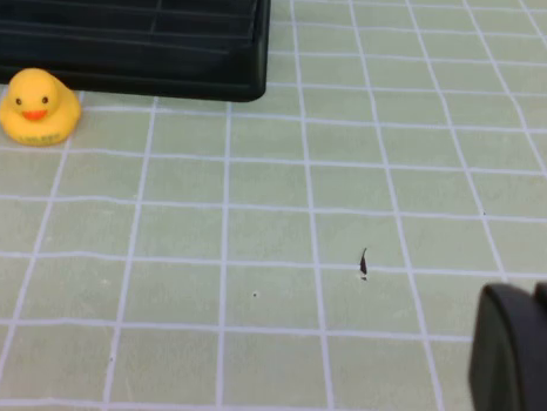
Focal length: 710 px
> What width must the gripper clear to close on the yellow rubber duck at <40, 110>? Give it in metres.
approx. 0.044 metres
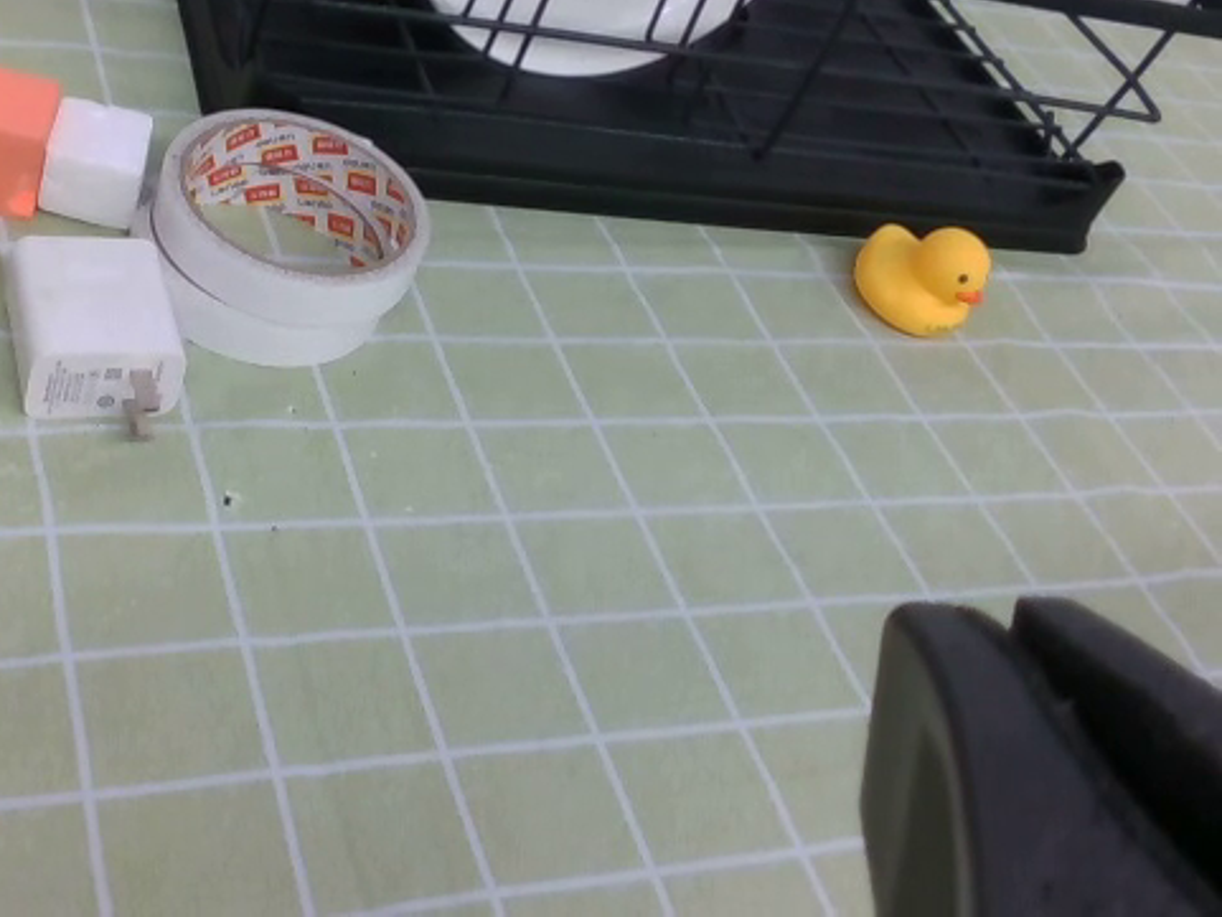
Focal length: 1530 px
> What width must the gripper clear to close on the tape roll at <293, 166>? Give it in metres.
approx. 0.090 metres
